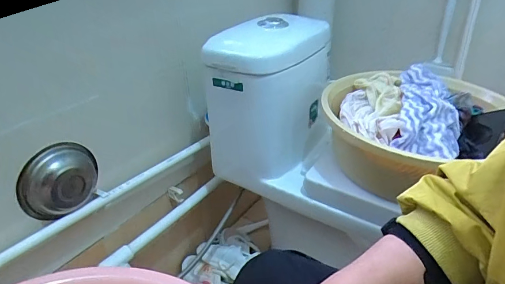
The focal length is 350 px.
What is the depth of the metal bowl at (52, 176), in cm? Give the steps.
Opposite edges: (16, 181), (97, 181)
Physical size ≈ 14.3 cm
Size in the image = 97 - 16 = 81 px
Depth = focal length * physical size / size in the image = 350 * 14.3 / 81 = 61.8 cm
